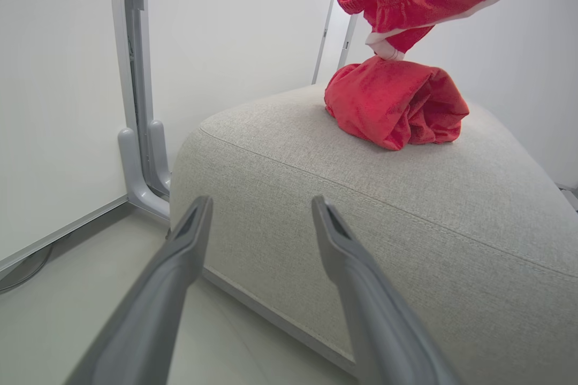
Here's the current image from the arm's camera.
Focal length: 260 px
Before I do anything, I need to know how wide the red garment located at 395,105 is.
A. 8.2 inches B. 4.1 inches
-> B
